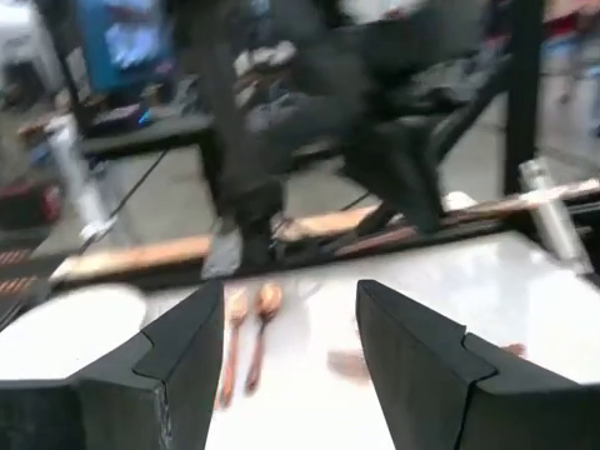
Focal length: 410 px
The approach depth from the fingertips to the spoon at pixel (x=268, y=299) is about 35 cm.
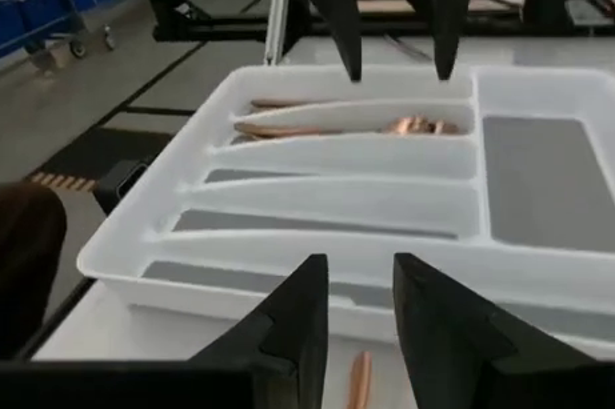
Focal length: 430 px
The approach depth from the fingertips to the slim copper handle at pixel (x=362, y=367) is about 11 cm.
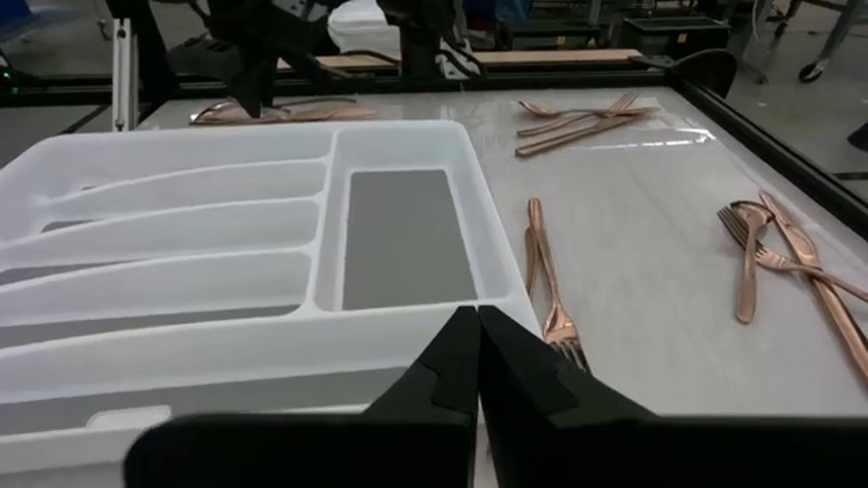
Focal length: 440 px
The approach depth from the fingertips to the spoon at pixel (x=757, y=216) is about 26 cm.
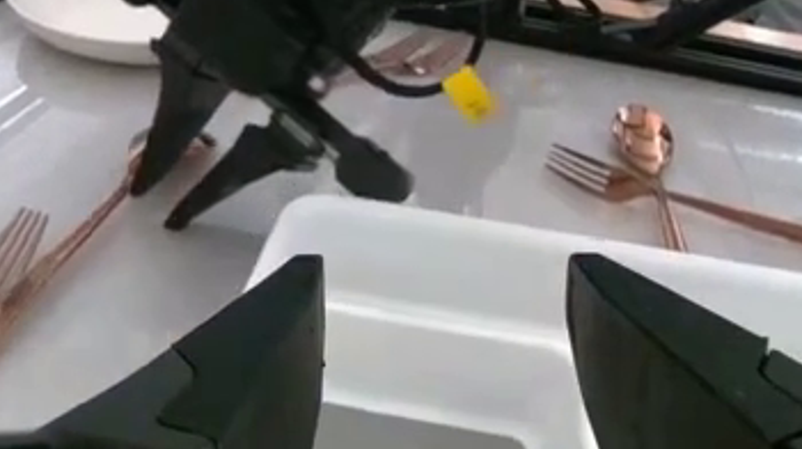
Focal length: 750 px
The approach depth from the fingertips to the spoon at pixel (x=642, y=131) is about 38 cm.
